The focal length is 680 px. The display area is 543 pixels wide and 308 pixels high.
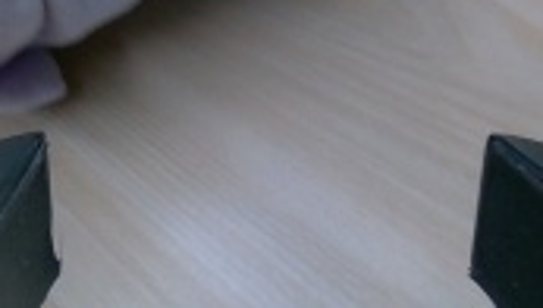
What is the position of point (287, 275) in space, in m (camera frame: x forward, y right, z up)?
(0.170, 0.003, -0.030)

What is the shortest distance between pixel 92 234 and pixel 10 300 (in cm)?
10.5

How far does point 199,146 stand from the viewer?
0.194 m

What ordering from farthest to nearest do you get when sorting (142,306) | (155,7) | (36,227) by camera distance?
(155,7), (142,306), (36,227)

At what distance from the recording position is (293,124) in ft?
0.643

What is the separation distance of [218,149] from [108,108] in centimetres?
3.9

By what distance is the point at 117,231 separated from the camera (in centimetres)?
18.1

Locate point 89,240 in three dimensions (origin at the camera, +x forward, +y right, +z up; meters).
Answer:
(0.181, -0.049, -0.023)

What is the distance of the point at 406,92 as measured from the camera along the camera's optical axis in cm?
19.8

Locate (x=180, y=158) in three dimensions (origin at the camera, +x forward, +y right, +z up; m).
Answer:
(0.193, -0.026, -0.001)

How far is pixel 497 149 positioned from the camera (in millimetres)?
96

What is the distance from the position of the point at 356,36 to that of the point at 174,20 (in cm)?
6.0

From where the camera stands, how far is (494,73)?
199 millimetres

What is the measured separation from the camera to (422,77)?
0.658ft

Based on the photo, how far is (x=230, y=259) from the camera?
0.174m

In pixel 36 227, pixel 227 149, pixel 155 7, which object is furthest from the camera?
pixel 155 7

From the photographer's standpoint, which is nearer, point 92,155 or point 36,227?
point 36,227

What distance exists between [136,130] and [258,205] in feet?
0.150

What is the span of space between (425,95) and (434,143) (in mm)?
16

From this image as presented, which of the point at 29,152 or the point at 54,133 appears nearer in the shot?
the point at 29,152

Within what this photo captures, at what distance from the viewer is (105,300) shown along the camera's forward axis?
170 millimetres

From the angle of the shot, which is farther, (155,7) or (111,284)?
(155,7)

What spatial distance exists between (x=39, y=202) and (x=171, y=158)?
0.335 feet
